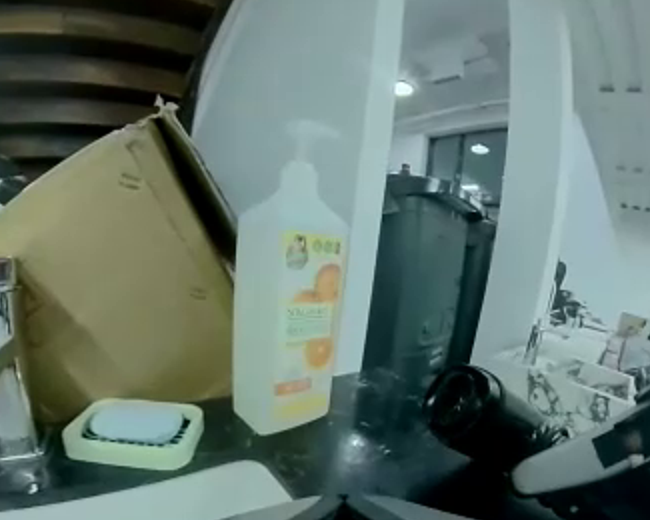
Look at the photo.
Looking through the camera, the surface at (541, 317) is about 109.6 cm away.
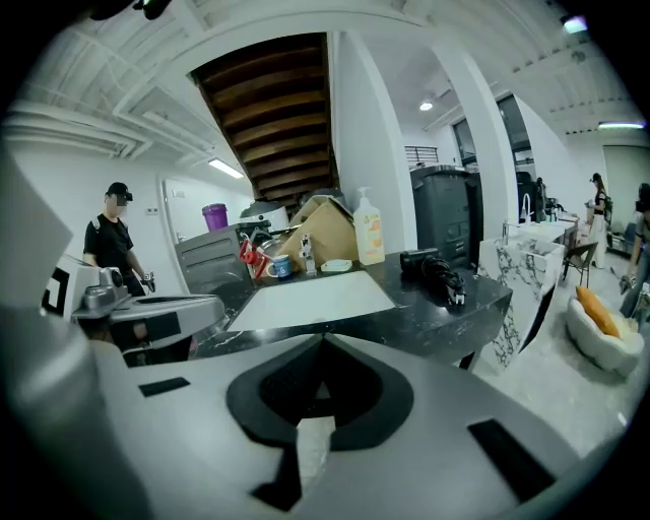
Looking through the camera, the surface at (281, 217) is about 158.4 cm away.
